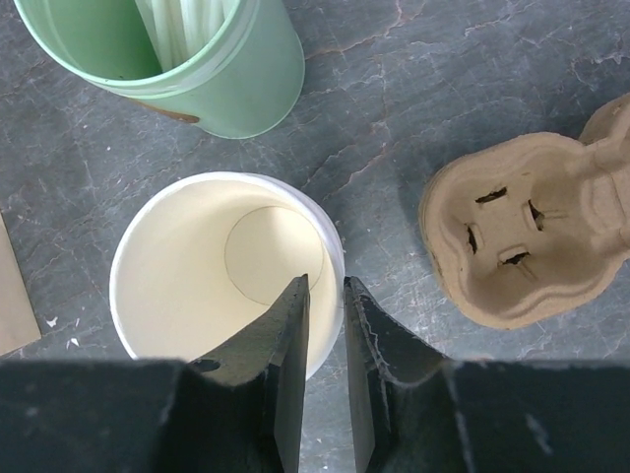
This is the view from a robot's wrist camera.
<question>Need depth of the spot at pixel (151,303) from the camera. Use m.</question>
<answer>It's roughly 0.178 metres from the lens.</answer>
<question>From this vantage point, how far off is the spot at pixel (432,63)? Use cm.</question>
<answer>I'd say 31.4 centimetres.</answer>
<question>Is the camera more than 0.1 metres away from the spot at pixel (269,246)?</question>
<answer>yes</answer>
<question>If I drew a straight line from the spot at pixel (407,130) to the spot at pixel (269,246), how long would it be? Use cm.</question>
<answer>roughly 15.6 centimetres</answer>
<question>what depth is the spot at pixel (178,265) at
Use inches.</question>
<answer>Depth: 7.6 inches.</answer>
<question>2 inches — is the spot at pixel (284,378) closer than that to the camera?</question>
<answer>no</answer>
